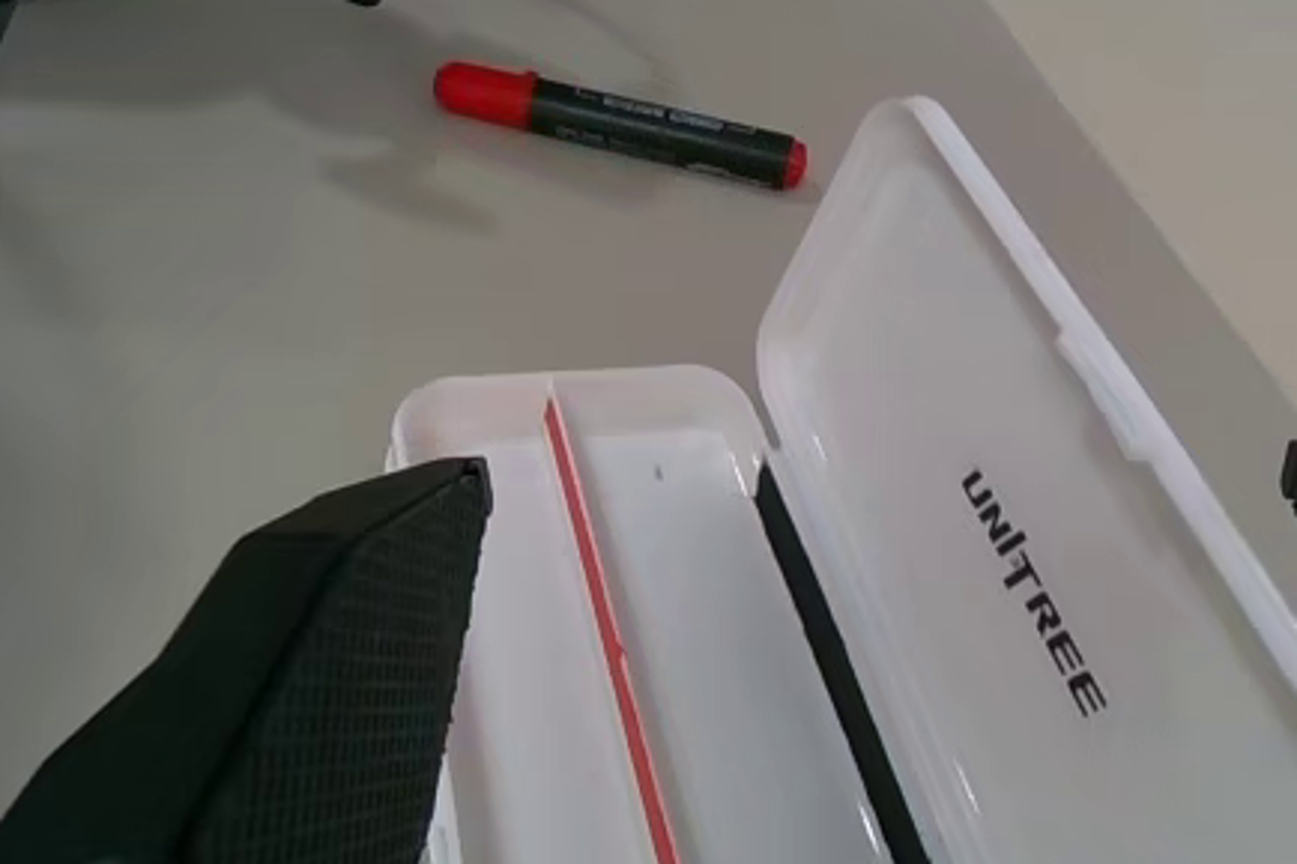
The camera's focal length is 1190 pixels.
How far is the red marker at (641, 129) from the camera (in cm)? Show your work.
Actual size ≈ 12.0 cm
Edge pixels: (434, 80), (806, 169)
Size in pixels = √((806 − 434)² + (169 − 80)²) = 382 px
Distance from the camera = focal length × actual size / size in pixels = 1190 × 12.0 / 382 = 37.4 cm
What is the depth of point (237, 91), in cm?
35.3
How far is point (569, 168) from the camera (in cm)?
36.9
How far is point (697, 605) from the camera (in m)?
0.265
